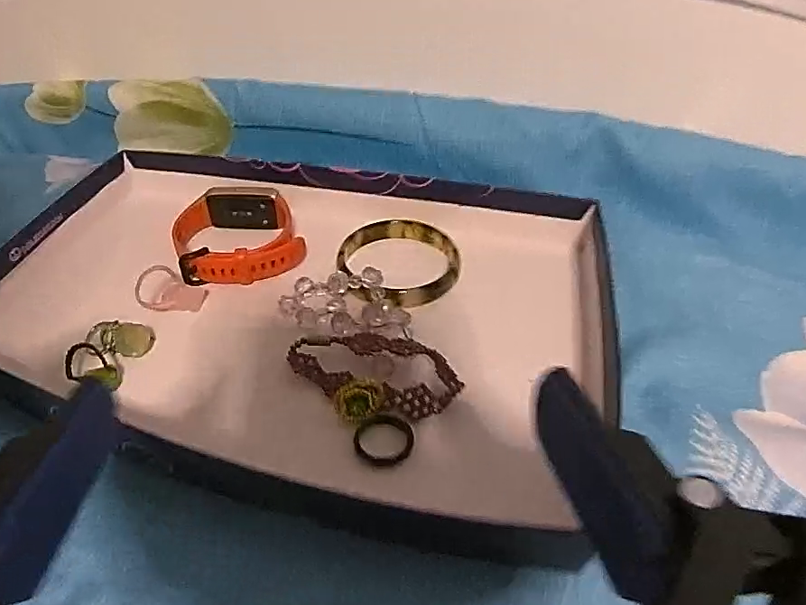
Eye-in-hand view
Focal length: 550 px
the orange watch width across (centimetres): 7.1
